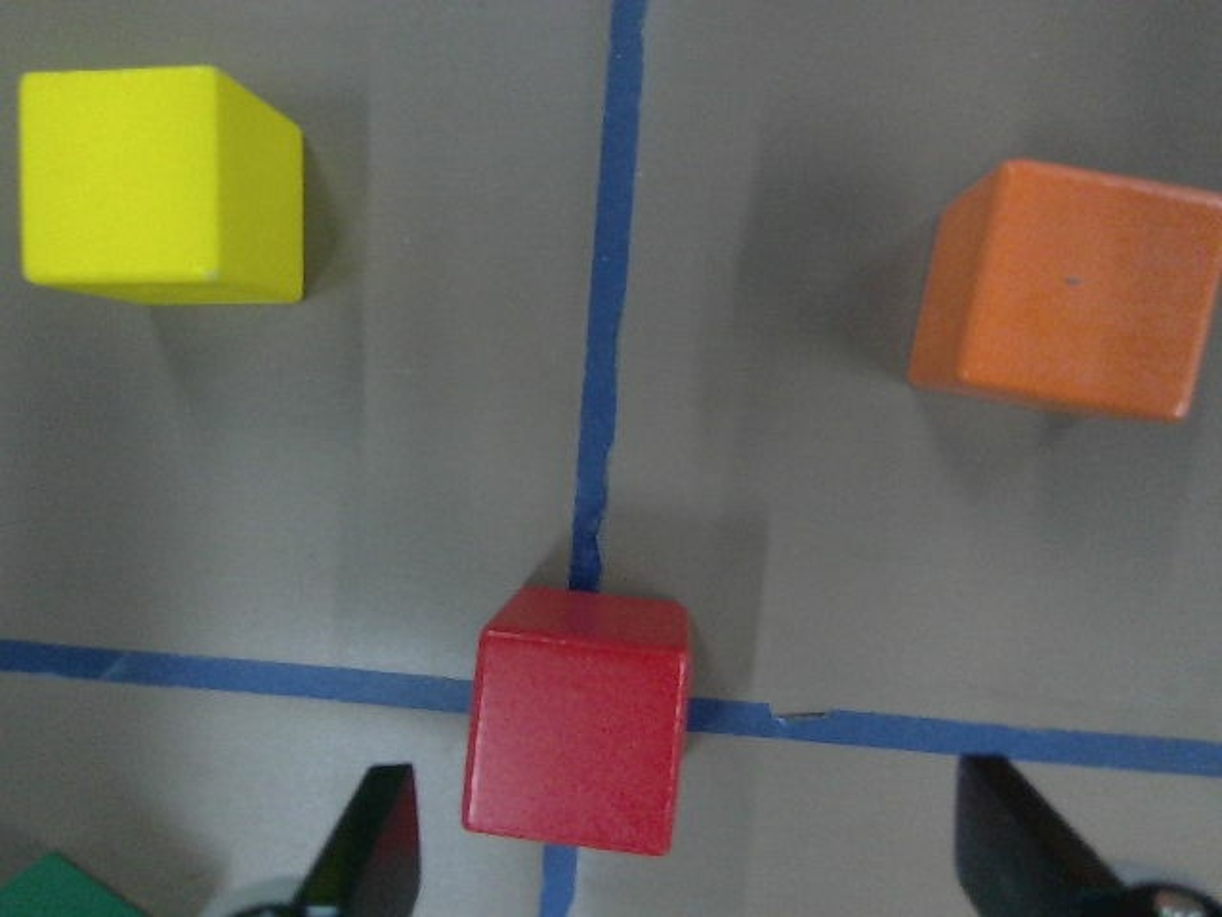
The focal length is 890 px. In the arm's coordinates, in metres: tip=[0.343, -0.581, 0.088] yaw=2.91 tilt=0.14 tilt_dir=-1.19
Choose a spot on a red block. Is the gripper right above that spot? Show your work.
Red block: at (577, 742)
Where the gripper would land: (682, 712)
Gap right in the image ≈ -0.024 m
Gap up in the image ≈ -0.007 m
Image right, in the arm's axes = (cos(yaw), sin(yaw)) = (cos(2.91), sin(2.91)) = (-0.973, 0.230)
Image up, in the arm's axes = (-sin(yaw), cos(yaw)) = (-0.230, -0.973)
Move = gap right × image right + gap up × image up = -0.024 × (-0.973, 0.230) + (-0.007) × (-0.230, -0.973) = (0.025, 0.001) m
New position = tip + move = (0.343, -0.581) + (0.025, 0.001) = (0.368, -0.580) m
Distance to move = √(0.025² + 0.001²) = 0.025 m
Lined up (within 0.02 m)? 0.025 ≥ 0.02, so no
